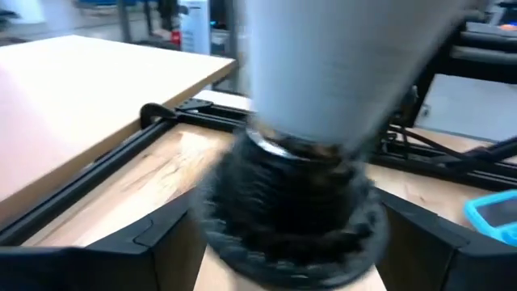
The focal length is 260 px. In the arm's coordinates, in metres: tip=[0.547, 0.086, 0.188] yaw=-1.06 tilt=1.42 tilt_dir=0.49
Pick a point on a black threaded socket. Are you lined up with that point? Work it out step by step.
Black threaded socket: at (292, 201)
Going straight down, the gripper lands: below the image
Gap right in the image ≈ -0.005 m
Gap up in the image ≈ -0.040 m (measured in the arm's xy plane; from this camera angle, the point appears above the landing spot)
Image right, in the arm's axes = (cos(yaw), sin(yaw)) = (cos(-1.06), sin(-1.06)) = (0.489, -0.872)
Image up, in the arm's axes = (-sin(yaw), cos(yaw)) = (0.872, 0.489)
Move = gap right × image right + gap up × image up = -0.005 × (0.489, -0.872) + (-0.040) × (0.872, 0.489) = (-0.037, -0.015) m
Goal = tip + move = (0.547, 0.086) + (-0.037, -0.015) = (0.510, 0.071) m
Distance to move = √((-0.037)² + (-0.015)²) = 0.040 m
Lined up (within 0.02 m)? 0.040 ≥ 0.02, so no
